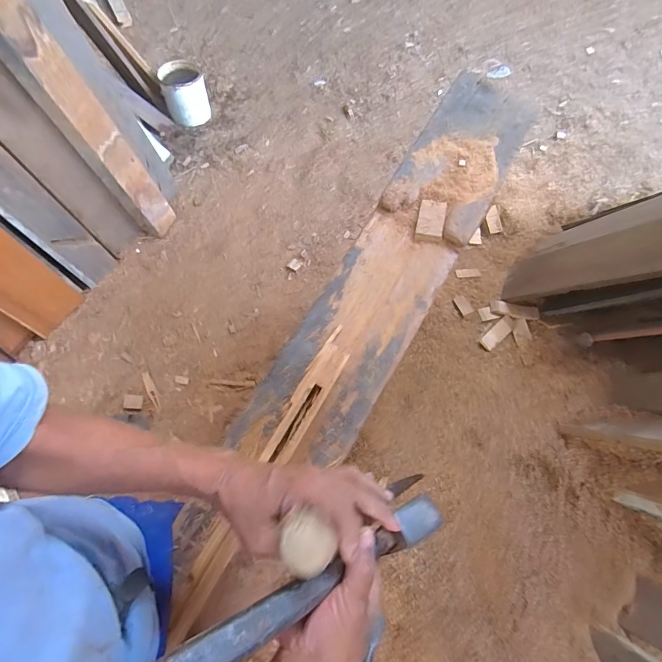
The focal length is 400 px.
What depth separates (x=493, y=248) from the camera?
1522mm

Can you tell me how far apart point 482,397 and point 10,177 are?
1.422 metres

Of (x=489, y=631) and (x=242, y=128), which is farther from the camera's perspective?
(x=242, y=128)

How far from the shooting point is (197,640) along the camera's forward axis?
0.294 m

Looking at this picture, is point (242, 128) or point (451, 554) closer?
point (451, 554)

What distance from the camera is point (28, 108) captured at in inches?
39.37

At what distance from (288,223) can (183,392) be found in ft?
2.463

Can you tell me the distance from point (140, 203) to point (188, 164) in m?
0.372

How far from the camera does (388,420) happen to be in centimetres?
112.5

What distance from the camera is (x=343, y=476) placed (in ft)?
1.291

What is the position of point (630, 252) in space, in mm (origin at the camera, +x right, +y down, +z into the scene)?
(747, -196, 1004)

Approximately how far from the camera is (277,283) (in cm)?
148.5

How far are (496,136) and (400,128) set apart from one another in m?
1.084

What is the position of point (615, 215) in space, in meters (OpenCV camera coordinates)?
(0.855, -0.346, 1.207)

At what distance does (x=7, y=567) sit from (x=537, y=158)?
202.2cm

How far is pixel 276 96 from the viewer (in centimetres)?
186.2

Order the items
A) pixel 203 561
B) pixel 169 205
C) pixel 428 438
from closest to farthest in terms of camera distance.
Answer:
pixel 203 561 < pixel 428 438 < pixel 169 205

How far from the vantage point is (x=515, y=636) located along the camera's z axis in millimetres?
838

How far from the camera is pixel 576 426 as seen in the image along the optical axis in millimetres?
979

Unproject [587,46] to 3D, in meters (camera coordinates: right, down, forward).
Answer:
(1.231, -1.368, 1.932)

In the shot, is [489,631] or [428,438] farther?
[428,438]

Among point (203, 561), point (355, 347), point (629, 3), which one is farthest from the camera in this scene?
point (629, 3)

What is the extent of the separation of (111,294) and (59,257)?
0.194m
